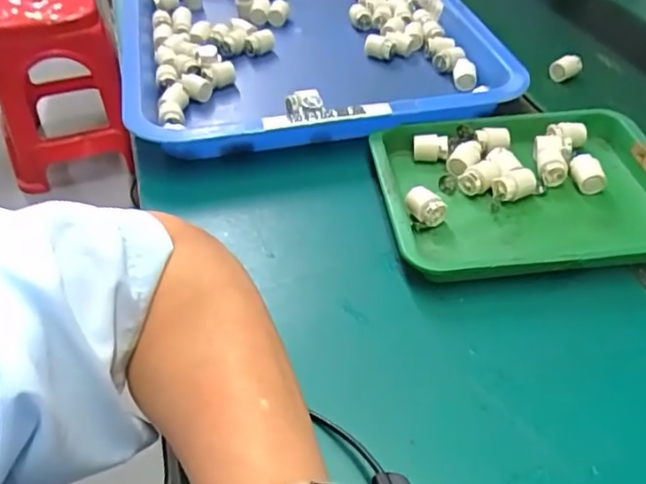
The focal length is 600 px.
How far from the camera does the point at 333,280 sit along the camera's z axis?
391 millimetres

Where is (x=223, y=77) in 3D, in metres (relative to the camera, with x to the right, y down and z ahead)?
(-0.092, -0.154, 0.561)

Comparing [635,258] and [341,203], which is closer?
[635,258]

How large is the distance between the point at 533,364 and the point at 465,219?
0.123 m

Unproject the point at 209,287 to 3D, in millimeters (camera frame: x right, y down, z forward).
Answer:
(-52, 21, 280)

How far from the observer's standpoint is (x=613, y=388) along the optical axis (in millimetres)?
335

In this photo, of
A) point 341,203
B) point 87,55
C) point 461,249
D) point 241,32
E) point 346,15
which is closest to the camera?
point 461,249

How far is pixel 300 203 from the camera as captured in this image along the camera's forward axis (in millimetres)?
464

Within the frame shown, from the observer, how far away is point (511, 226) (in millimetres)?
427

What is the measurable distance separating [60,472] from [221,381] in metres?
0.077

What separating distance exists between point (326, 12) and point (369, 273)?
16.61 inches

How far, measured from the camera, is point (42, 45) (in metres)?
1.511

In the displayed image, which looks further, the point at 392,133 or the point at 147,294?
the point at 392,133

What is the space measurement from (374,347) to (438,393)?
0.047 meters

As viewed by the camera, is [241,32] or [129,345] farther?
[241,32]

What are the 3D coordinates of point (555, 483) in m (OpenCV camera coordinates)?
(0.115, 0.119, 0.295)

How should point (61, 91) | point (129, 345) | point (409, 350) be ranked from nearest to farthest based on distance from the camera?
point (129, 345)
point (409, 350)
point (61, 91)

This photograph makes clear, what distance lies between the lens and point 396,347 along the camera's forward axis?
35.6cm

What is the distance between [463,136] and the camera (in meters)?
0.484

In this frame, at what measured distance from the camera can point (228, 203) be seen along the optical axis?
469 mm

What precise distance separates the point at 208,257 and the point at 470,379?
0.528 feet

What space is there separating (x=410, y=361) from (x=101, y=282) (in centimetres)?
17.8

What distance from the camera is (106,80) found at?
157.1 centimetres
